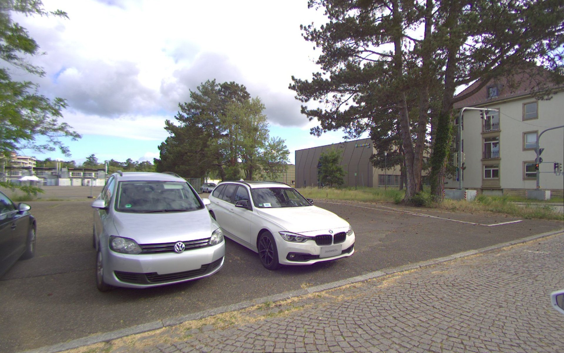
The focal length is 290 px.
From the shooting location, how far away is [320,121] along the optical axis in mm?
17938

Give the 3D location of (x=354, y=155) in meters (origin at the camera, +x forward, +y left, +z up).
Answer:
(59.80, -14.57, 4.61)

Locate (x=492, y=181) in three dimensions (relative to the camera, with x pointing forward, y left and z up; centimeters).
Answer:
(3830, -2756, -29)

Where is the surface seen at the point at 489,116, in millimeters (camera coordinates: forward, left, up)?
(38808, -27509, 8057)

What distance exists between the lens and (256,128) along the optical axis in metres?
43.8

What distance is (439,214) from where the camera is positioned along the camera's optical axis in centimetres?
1229

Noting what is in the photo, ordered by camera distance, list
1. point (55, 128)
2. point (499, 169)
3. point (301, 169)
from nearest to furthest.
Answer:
point (55, 128), point (499, 169), point (301, 169)

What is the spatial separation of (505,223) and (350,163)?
5104cm

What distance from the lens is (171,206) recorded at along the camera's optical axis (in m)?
4.41

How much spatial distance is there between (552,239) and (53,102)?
612 inches

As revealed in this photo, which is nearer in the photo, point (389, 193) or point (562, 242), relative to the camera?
point (562, 242)

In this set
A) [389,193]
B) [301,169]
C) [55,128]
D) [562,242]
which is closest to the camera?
[562,242]

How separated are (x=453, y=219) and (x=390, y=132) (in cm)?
4021

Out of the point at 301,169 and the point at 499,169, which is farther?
the point at 301,169

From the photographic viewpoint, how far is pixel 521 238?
822cm

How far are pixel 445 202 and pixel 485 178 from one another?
2914cm

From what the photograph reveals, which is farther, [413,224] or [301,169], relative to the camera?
[301,169]

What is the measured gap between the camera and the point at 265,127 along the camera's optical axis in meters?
43.8

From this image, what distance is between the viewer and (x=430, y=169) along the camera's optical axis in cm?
1739

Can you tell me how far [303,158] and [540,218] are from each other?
6473cm

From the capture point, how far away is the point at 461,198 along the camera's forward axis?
1710cm

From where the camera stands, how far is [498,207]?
13.7 m

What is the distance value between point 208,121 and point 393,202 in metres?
36.9
